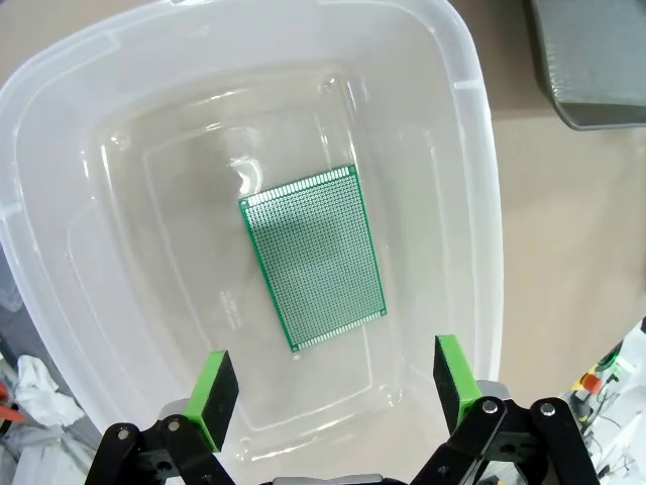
What is the distance between the PCB @ (313, 258) and the spot at (357, 17), measured point to point? Use a full sentence.
=> The actual distance between the PCB @ (313, 258) and the spot at (357, 17) is close to 158 millimeters.
Estimate the camera's range to the spot at (406, 390). Use a full sentence.
=> The distance between the lens and the spot at (406, 390) is 324 millimeters.
distance from camera to the PCB @ (313, 258)? Use a full sentence.
=> In this image, the depth of the PCB @ (313, 258) is roughly 254 millimeters.
What distance is the spot at (357, 17) from the camera at? Use a full sentence.
=> Seen from the camera, the spot at (357, 17) lies at a depth of 148 millimeters.
farther from camera: the spot at (570, 316) than the spot at (292, 195)?
=> Yes.
Is the spot at (425, 319) or the spot at (42, 296) the nearer one? Use a full sentence.
=> Of the spot at (425, 319) and the spot at (42, 296), the lower depth value goes to the spot at (42, 296).
If I'm looking through this camera, how far away is the spot at (160, 349)? Use a full sentence.
=> From the viewpoint of this photo, the spot at (160, 349) is 238 millimeters away.
Could you tell me how far apart the spot at (42, 296) and the spot at (160, 349) really are? Use a full sentence.
=> The distance from the spot at (42, 296) to the spot at (160, 349) is 128 millimeters.
